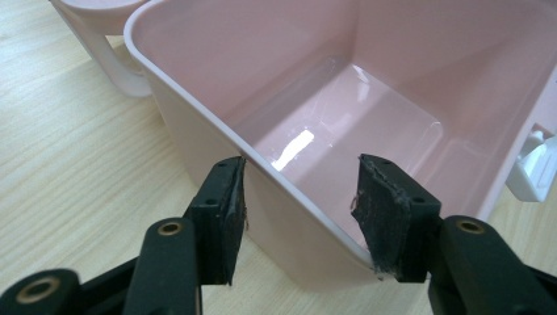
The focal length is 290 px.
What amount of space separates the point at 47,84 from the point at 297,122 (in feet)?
0.752

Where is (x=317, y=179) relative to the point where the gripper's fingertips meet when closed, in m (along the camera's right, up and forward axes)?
(0.022, -0.010, 0.118)

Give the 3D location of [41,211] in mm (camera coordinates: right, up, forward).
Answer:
(-168, -38, 201)

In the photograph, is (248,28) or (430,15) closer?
(248,28)

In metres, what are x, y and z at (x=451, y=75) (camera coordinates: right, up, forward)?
(0.151, 0.072, 0.247)

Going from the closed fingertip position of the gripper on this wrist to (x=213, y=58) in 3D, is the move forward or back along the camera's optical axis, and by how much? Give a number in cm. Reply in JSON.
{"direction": "forward", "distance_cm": 6.6}

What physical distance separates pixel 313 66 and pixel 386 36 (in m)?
0.074

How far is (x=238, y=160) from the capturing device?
0.094m

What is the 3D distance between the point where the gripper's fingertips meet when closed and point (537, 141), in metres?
0.110

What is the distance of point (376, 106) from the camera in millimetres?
278

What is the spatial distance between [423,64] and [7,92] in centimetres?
37.0

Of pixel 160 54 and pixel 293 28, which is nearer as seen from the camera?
pixel 160 54

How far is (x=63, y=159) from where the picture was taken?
0.222m

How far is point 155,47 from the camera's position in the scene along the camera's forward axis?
5.29 inches

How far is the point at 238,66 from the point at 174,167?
0.094m

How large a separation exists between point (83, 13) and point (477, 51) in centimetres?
26.5

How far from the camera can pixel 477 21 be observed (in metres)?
0.213

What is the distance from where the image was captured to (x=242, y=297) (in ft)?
0.611

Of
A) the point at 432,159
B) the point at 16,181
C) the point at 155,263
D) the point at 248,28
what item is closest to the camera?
the point at 155,263

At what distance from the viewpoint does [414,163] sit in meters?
0.249

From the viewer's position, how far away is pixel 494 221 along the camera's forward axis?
231mm

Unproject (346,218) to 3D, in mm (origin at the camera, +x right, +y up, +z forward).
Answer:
(51, -46, 217)

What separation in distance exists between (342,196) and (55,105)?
0.256m

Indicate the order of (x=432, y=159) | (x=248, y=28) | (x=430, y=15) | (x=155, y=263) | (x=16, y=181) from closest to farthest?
(x=155, y=263), (x=248, y=28), (x=16, y=181), (x=430, y=15), (x=432, y=159)

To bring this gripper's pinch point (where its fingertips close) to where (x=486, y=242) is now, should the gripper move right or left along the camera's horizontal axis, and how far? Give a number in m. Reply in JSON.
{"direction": "right", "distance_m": 0.034}

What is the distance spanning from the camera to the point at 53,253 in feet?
0.616

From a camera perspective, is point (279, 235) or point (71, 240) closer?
point (279, 235)
